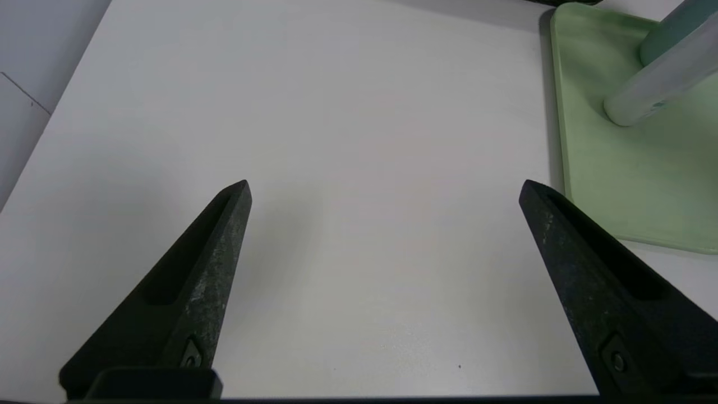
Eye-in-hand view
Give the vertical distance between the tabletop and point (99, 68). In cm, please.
About 0.0 centimeters
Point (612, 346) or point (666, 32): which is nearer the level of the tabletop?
Point (666, 32)
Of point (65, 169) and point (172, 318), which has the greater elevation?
Point (172, 318)
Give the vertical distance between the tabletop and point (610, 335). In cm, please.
About 19.4 centimeters
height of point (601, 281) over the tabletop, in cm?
About 19.5 centimeters
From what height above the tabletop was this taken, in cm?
About 27.0 centimeters
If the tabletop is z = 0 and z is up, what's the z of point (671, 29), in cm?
About 4.3 centimeters
